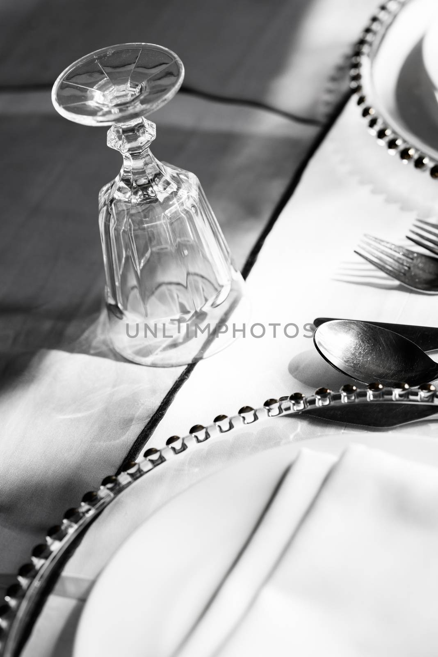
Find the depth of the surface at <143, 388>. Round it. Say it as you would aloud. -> forty-five centimetres
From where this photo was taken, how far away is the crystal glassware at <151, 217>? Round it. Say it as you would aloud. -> forty-five centimetres
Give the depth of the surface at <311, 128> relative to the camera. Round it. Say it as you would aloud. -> fifty-six centimetres
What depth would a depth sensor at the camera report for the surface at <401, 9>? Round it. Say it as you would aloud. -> fifty-seven centimetres
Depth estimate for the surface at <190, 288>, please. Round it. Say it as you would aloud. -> forty-seven centimetres
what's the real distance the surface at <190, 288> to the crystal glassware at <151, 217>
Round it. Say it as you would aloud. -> four centimetres
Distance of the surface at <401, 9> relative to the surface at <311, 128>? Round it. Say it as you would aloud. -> nine centimetres
